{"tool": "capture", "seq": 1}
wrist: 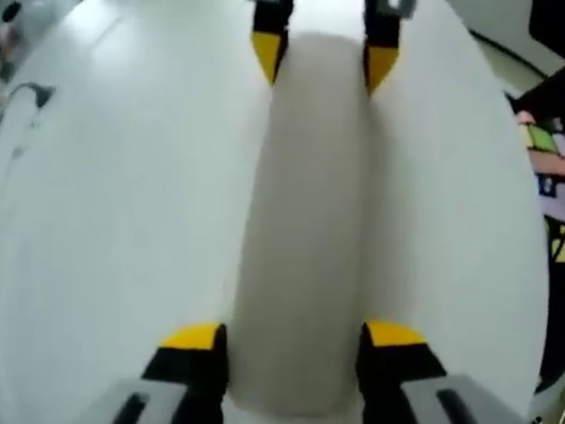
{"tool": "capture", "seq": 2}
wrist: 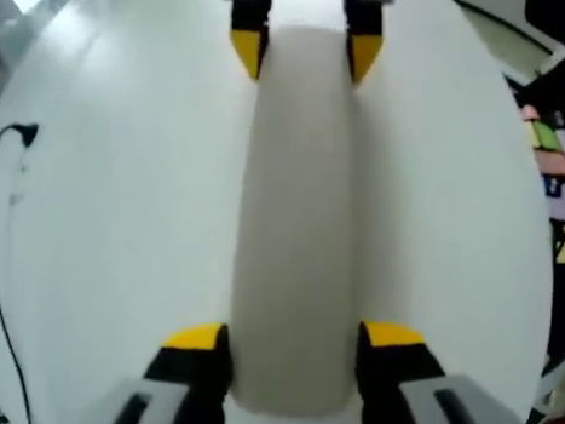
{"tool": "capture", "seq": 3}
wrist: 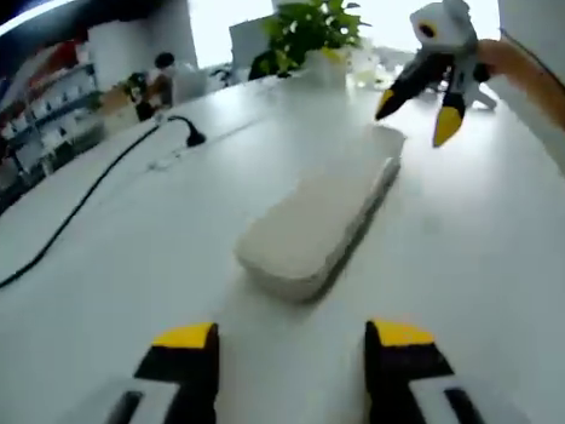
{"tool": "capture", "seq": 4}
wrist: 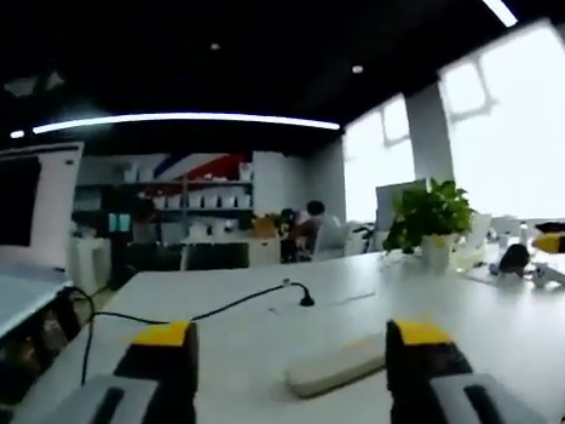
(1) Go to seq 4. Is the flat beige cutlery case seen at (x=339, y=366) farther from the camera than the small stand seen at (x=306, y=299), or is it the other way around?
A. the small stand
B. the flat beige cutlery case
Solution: A
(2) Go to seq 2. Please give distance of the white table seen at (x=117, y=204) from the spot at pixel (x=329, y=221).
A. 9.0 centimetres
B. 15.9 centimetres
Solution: B
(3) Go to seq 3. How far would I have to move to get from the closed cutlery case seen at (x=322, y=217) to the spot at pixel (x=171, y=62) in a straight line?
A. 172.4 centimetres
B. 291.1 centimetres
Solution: B
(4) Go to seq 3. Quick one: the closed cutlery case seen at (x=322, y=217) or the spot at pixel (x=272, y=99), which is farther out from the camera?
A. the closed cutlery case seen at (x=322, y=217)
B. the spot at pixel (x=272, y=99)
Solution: B
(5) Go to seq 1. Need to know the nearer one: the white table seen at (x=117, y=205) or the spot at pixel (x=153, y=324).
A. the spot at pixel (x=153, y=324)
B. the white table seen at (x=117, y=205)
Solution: A
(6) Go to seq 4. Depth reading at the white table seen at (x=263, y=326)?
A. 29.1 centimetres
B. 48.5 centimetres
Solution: B
